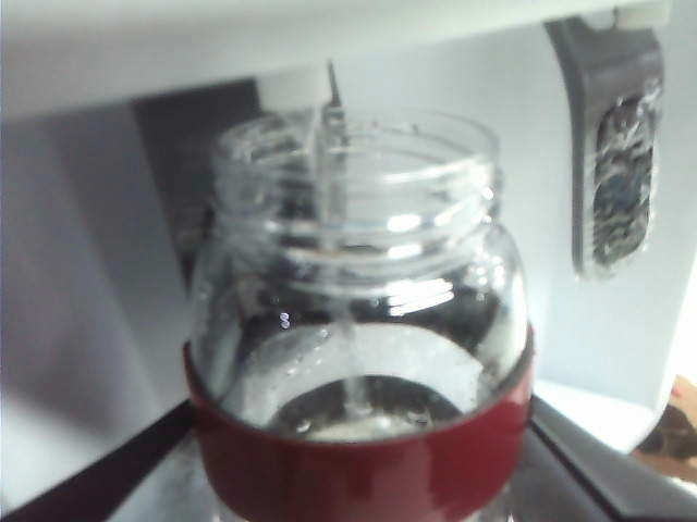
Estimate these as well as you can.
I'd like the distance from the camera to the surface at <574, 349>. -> About 25.1 centimeters.
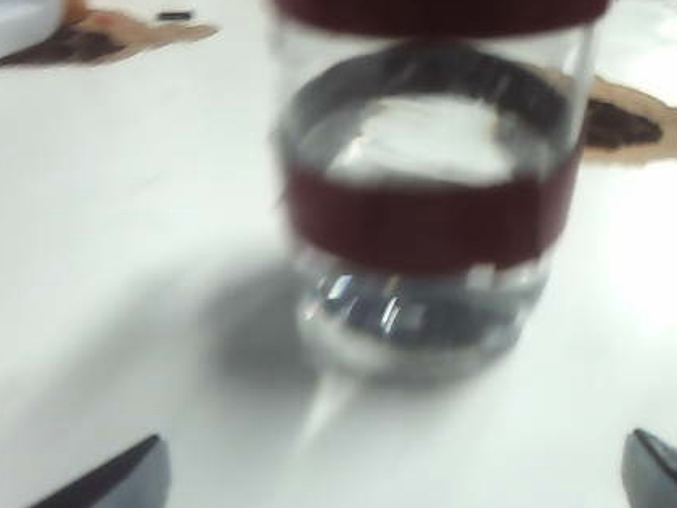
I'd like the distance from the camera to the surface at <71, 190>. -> About 23.6 centimeters.
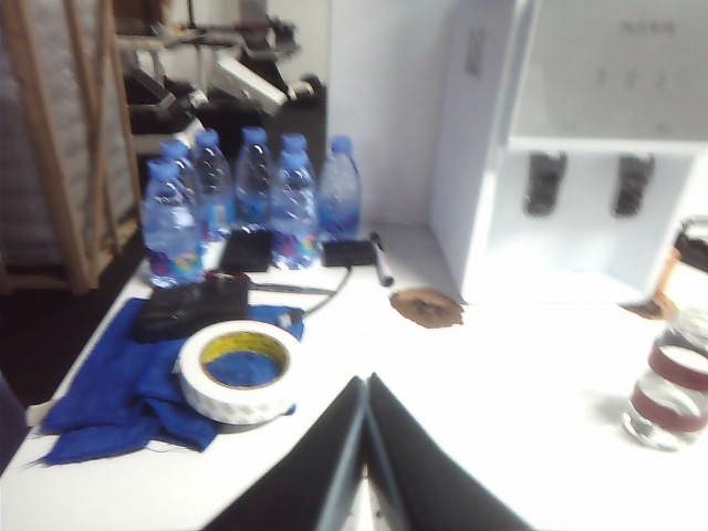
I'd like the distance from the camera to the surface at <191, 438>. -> About 44.9 centimeters.
